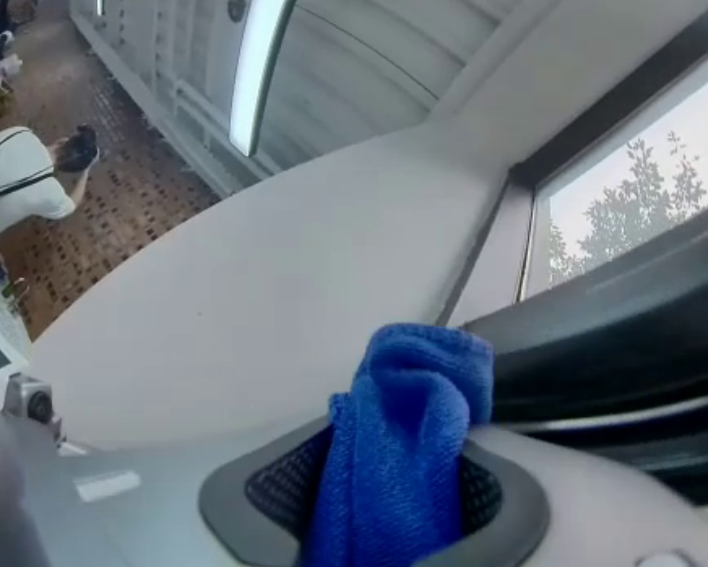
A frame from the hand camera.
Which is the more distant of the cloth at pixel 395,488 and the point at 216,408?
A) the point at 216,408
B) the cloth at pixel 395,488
A) the point at 216,408
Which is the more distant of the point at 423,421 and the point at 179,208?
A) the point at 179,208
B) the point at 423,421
A) the point at 179,208
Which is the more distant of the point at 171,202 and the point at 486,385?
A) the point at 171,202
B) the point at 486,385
A) the point at 171,202
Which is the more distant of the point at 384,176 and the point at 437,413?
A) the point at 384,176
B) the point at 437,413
A) the point at 384,176
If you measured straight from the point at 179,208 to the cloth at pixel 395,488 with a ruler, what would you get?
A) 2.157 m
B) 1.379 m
A) 2.157 m
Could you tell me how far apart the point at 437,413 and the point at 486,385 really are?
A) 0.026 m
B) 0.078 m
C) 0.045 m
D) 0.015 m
A) 0.026 m
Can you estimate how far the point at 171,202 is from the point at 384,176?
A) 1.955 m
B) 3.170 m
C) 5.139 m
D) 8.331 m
A) 1.955 m
